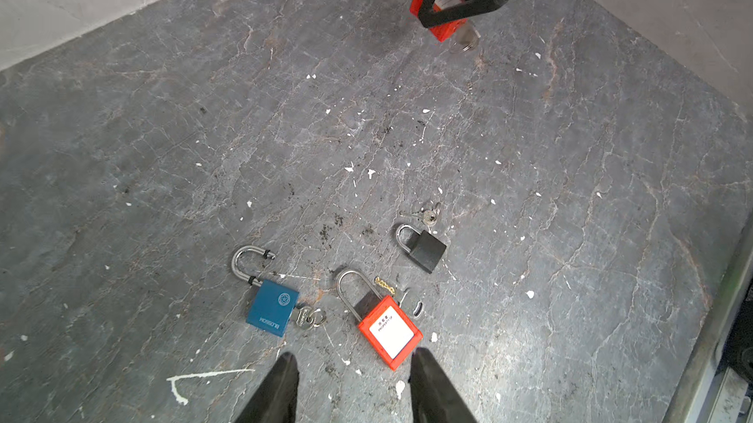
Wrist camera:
If you packed items into a bag while scanning the picture left to right, would the small black padlock at <428, 249> go in after the blue padlock at <276, 299>?
yes
If the box drawn around the small black padlock at <428, 249> is expanded until it covers the blue padlock at <276, 299> too, which vertical edge of the box stays where it was, the left or right one?
right
